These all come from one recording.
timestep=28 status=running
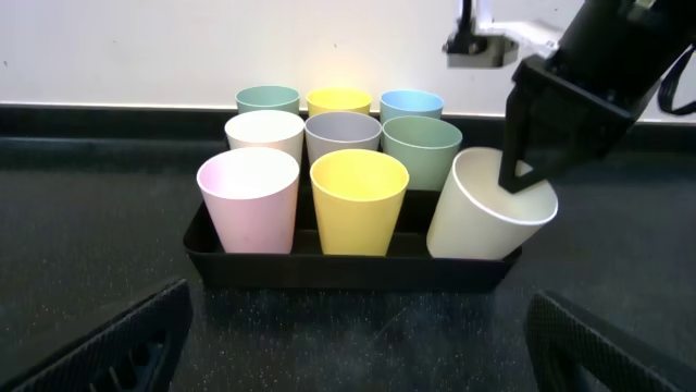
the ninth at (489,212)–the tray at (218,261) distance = 8 inches.
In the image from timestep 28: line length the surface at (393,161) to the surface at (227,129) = 7 inches.
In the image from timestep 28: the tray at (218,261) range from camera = 10 inches.
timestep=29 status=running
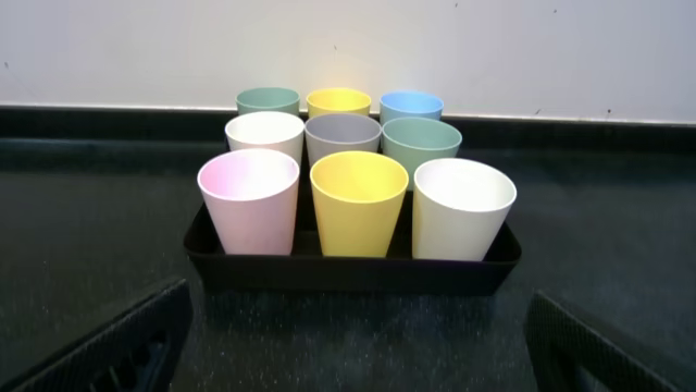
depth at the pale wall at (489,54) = 19 inches.
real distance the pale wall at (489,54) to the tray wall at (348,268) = 15 inches.
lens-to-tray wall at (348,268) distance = 11 inches.
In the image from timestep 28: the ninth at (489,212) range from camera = 9 inches.
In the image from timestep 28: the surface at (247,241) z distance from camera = 10 inches.
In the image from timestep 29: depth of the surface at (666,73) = 20 inches.
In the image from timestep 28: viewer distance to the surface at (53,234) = 13 inches.
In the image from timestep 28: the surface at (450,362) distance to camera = 9 inches.
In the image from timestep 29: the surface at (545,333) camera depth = 3 inches.
